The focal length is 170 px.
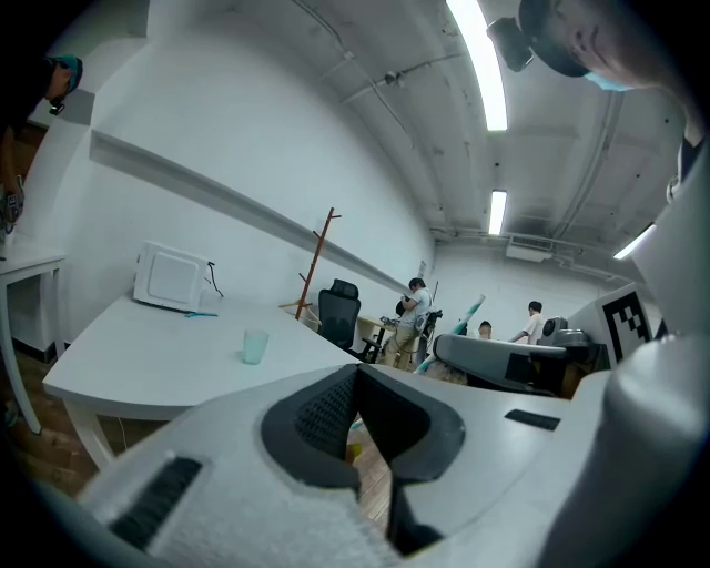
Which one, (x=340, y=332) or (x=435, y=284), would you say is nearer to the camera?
(x=340, y=332)

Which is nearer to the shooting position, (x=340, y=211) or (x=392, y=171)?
(x=340, y=211)

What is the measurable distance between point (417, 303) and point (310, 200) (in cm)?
171.0

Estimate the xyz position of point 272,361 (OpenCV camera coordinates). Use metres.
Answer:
(-0.289, 0.272, 0.519)

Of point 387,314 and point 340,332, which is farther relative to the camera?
point 387,314

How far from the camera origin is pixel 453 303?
3.975 metres

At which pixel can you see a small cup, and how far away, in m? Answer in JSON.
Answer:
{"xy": [256, 346], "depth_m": 0.443}

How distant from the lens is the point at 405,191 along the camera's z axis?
265.6 centimetres

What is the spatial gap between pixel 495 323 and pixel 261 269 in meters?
4.728

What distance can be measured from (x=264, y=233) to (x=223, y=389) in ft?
4.138

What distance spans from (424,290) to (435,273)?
2.640m

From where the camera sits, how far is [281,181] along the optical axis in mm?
1133

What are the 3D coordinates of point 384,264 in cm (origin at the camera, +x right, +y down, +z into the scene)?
(44.5, -28.7, 251.7)

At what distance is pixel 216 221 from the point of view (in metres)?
0.963

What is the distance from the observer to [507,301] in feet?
10.542

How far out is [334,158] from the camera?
4.780 ft

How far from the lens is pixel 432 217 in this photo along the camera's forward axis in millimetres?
3449

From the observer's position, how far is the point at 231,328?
619mm
